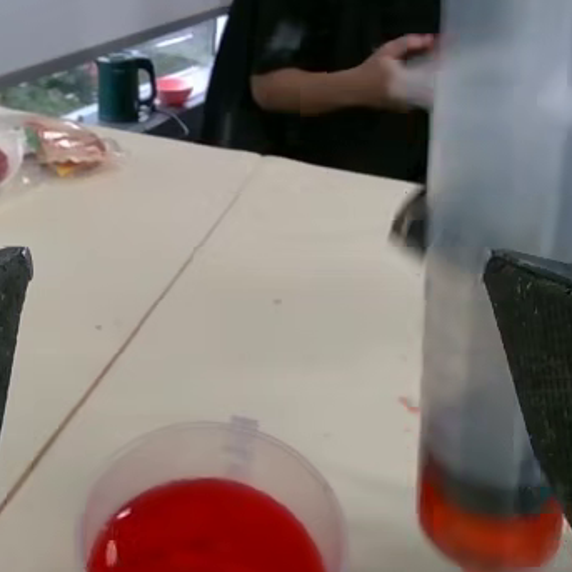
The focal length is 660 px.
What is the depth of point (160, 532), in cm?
25.1
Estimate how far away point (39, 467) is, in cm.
36.2
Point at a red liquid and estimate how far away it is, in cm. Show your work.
Location: (202, 549)
Edges: (94, 549), (316, 549)
Size in the image = 316 - 94 = 222 px
Actual size ~ 8.0 cm
Distance from the camera = focal length * actual size / size in the image = 660 * 8.0 / 222 = 23.8 cm
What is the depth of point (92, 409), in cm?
40.4
